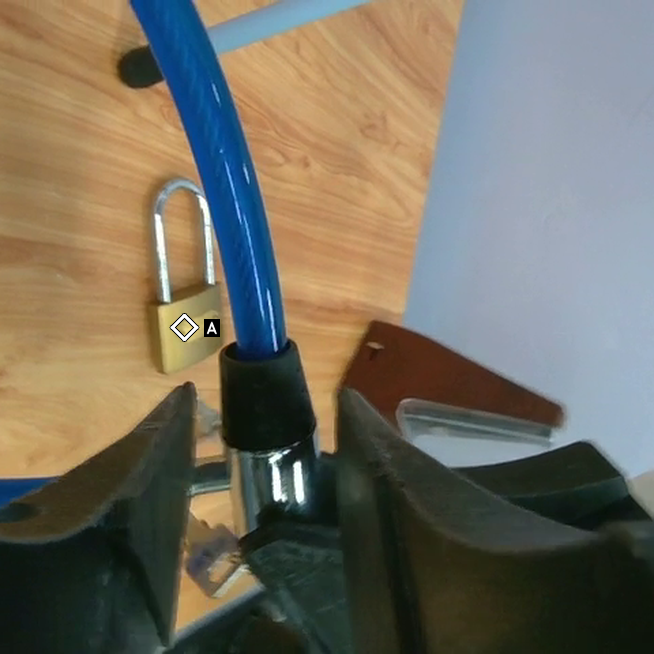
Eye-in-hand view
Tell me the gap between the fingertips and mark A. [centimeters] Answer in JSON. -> {"value_cm": 22.1}
